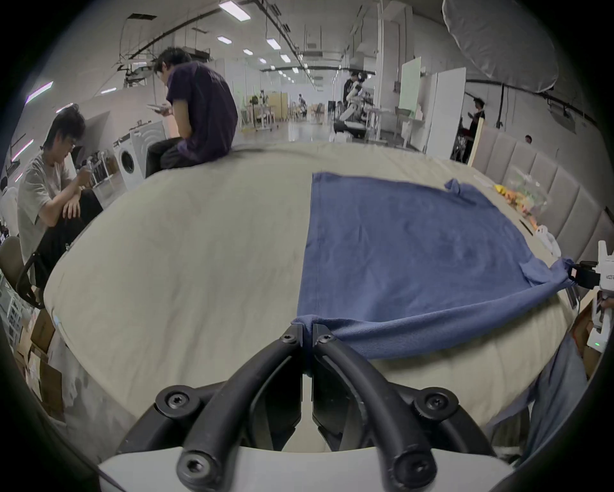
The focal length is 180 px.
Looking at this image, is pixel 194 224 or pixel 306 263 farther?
pixel 194 224

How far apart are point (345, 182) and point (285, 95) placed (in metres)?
6.91

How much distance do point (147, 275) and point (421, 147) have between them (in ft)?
13.95

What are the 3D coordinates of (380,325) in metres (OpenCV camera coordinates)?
(0.058, 0.063, 0.129)

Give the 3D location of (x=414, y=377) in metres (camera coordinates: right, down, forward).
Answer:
(0.117, 0.142, 0.141)

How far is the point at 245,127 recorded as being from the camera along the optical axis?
4.82 meters

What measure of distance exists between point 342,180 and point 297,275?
0.33 meters

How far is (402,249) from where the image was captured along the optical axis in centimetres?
27.1

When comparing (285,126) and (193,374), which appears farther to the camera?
(285,126)

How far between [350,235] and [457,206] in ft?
1.22

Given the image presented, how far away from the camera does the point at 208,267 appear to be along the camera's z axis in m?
0.24

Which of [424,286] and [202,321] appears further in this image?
[424,286]

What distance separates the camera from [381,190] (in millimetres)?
420

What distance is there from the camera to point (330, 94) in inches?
189.60

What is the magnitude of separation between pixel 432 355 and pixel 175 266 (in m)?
0.38

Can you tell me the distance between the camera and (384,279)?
0.23 meters

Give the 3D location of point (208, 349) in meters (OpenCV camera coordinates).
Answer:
(-0.107, 0.111, 0.159)

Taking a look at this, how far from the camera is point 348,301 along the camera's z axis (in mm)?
211

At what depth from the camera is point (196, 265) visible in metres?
0.25

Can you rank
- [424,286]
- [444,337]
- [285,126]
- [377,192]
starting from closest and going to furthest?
1. [444,337]
2. [424,286]
3. [377,192]
4. [285,126]

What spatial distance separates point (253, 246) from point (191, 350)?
174 millimetres

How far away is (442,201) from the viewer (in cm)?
39.4

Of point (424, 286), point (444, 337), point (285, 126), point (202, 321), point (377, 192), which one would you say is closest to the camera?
point (444, 337)
